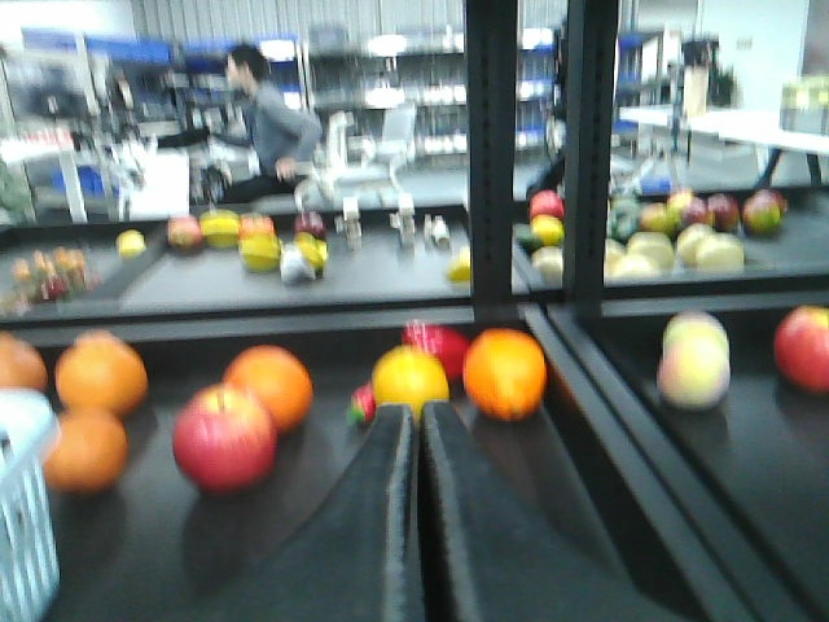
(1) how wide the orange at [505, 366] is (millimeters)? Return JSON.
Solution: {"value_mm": 92}
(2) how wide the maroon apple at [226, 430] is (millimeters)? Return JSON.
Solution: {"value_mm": 101}
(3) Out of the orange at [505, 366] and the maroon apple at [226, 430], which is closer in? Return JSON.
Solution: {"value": "maroon apple"}
